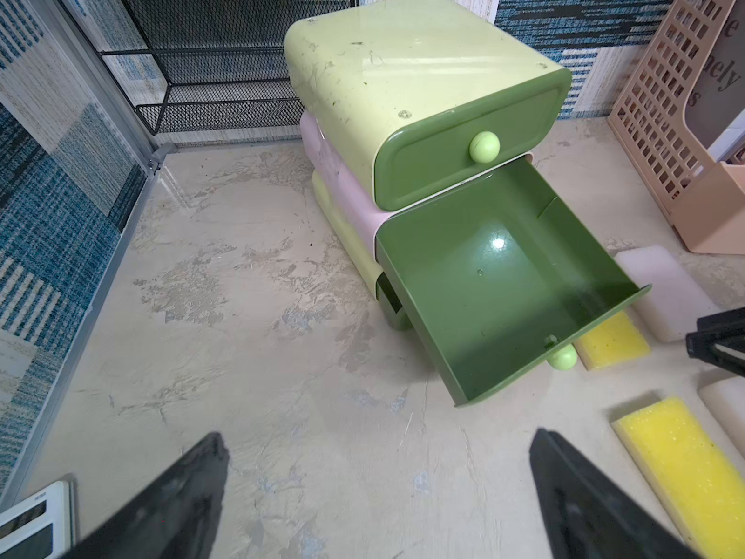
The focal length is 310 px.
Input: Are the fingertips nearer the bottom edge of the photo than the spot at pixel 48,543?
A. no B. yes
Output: A
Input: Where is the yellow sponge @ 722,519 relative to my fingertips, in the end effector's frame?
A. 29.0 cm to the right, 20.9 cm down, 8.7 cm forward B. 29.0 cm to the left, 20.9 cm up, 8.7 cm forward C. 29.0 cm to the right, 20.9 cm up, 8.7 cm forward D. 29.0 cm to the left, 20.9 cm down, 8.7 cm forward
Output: A
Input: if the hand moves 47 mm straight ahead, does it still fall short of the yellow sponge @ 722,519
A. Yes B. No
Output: A
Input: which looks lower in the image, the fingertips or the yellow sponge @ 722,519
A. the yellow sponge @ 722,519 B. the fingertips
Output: A
